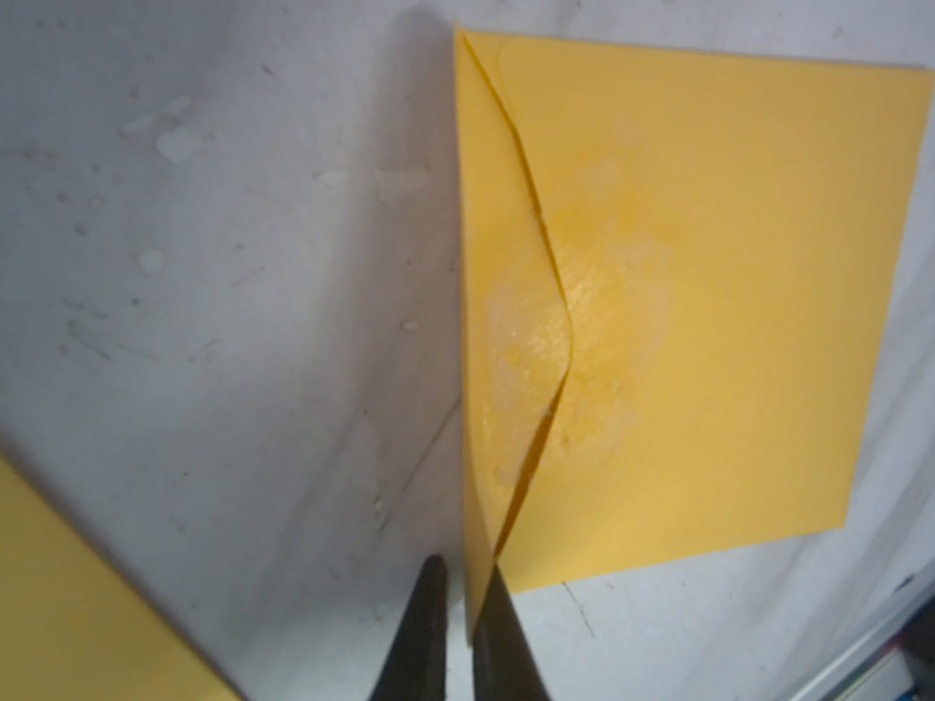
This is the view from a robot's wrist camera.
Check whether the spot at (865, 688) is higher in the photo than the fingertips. no
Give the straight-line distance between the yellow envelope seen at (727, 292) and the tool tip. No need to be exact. around 3in
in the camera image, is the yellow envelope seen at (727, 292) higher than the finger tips yes
